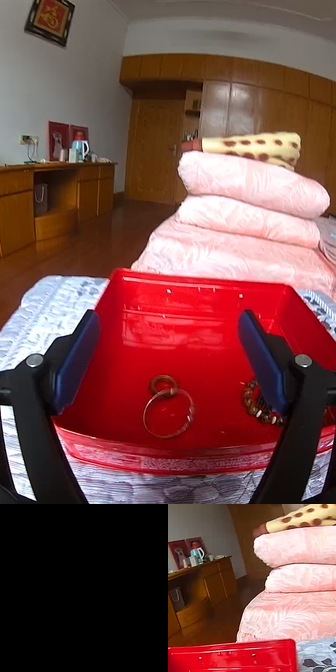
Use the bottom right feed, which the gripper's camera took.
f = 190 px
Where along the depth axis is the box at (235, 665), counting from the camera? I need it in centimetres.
29.9

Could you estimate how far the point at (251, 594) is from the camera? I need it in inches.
115.8

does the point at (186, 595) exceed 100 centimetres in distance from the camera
yep

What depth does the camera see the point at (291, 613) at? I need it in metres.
0.730

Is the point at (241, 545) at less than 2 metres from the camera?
nope

